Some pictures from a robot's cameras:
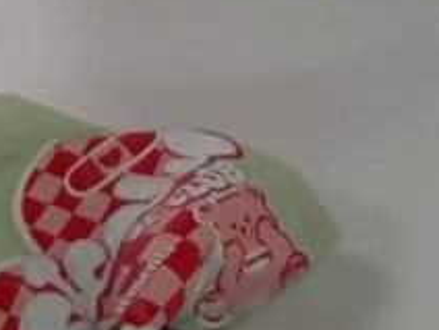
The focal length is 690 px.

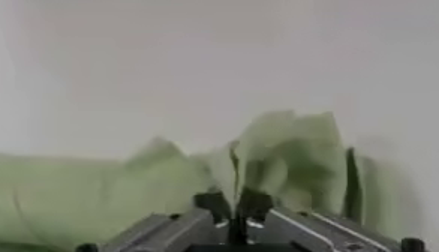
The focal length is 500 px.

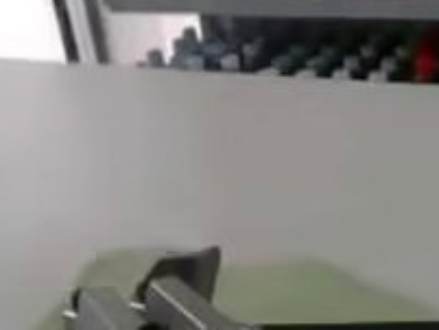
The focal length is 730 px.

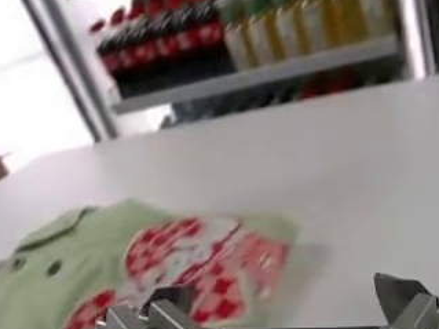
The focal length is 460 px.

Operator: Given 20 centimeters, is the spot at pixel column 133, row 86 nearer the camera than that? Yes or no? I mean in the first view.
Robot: no
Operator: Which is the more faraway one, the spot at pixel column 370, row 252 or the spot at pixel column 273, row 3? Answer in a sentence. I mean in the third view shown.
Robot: Of the spot at pixel column 370, row 252 and the spot at pixel column 273, row 3, the one with the larger depth is the spot at pixel column 273, row 3.
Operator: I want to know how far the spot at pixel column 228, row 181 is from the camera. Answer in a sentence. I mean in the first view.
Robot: From where the picture was taken, the spot at pixel column 228, row 181 is about 27.4 centimeters away.
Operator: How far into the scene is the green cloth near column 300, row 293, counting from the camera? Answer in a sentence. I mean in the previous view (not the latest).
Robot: The camera is separated from the green cloth near column 300, row 293 by 37.7 centimeters.
